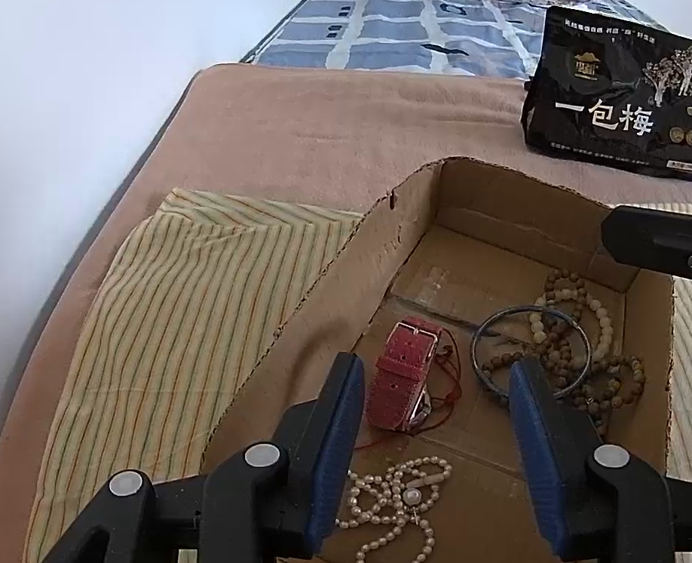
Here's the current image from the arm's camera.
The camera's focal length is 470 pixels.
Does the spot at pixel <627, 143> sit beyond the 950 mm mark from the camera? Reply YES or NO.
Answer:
NO
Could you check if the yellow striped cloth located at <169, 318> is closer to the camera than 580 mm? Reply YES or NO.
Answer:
YES
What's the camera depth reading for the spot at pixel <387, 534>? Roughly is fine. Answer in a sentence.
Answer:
The distance between the camera and the spot at pixel <387, 534> comes out to 194 mm.
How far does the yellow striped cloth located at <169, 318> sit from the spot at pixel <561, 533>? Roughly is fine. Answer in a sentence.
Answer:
Measured point to point, the spot at pixel <561, 533> and the yellow striped cloth located at <169, 318> are 273 mm apart.
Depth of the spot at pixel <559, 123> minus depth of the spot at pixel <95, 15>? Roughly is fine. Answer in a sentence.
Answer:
The depth gap between the spot at pixel <95, 15> and the farther spot at pixel <559, 123> is 85 mm.
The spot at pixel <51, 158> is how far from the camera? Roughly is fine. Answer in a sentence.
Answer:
From the lens, the spot at pixel <51, 158> is about 308 mm away.
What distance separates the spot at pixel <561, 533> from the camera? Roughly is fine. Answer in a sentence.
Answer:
The picture puts the spot at pixel <561, 533> at a depth of 61 mm.
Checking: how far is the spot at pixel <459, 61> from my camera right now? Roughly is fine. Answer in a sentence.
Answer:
The z-distance from the camera to the spot at pixel <459, 61> is 614 mm.
